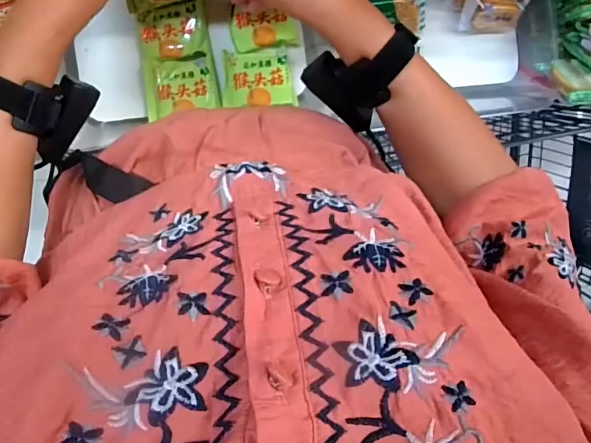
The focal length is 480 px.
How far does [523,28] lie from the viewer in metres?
0.596

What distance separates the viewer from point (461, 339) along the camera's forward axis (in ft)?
0.619

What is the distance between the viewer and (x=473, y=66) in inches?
22.35

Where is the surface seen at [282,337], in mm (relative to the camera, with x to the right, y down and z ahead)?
(-3, 44, 180)

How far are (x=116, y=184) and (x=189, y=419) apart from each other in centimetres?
21.3

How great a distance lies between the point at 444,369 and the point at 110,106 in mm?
462

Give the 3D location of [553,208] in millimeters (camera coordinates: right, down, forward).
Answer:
(199, -2, 324)

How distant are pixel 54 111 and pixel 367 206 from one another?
0.236 m

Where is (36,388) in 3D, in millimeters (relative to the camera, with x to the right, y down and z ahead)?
(-92, 67, 155)

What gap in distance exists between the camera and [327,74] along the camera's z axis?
0.387 m

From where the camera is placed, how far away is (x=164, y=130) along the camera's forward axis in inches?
13.41

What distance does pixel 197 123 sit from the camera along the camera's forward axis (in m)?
0.347

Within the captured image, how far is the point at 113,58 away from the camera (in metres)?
0.485

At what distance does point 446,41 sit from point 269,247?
0.452 metres

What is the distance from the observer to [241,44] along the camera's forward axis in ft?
1.580

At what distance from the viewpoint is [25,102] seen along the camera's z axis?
279 mm
